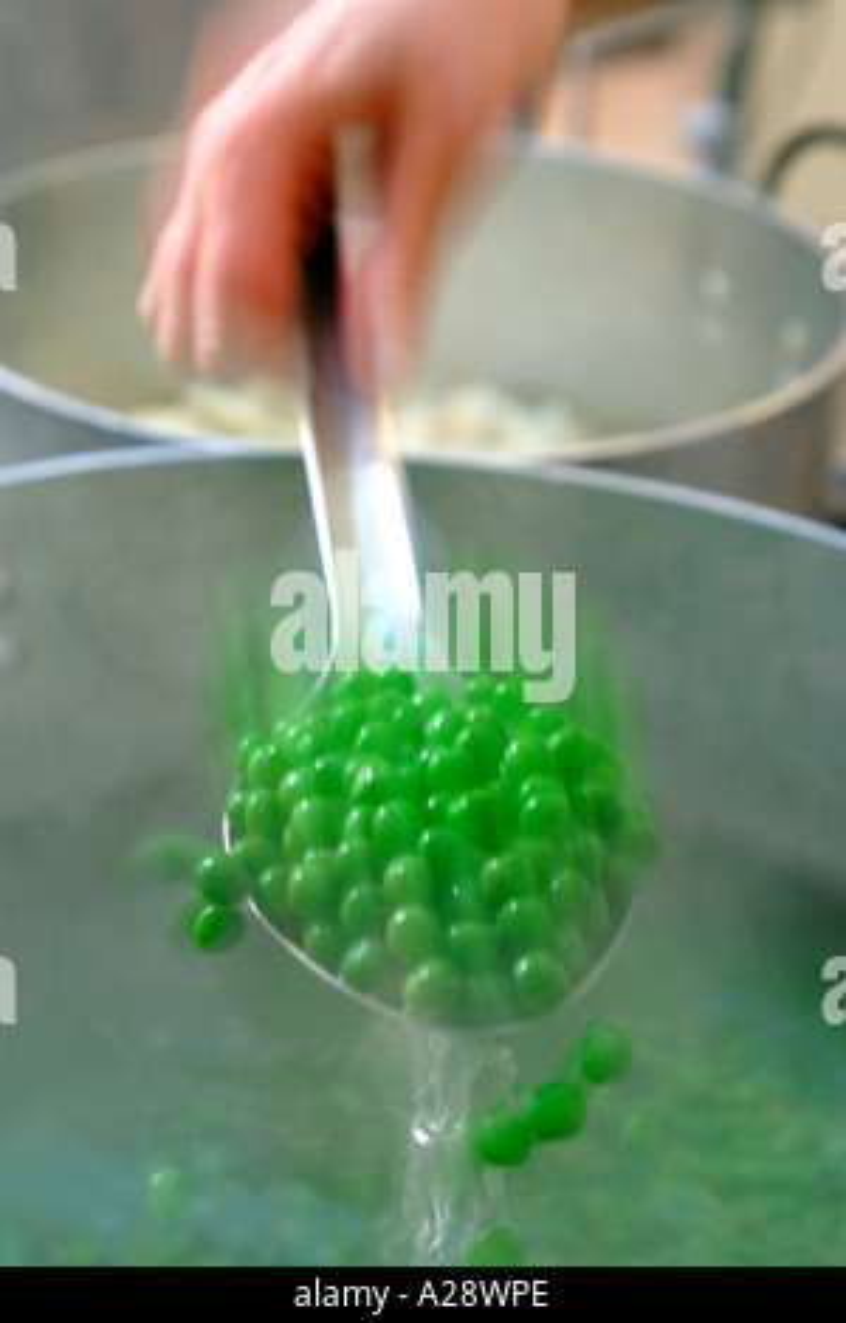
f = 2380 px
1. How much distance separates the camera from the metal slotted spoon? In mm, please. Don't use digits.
five hundred thirty-four millimetres
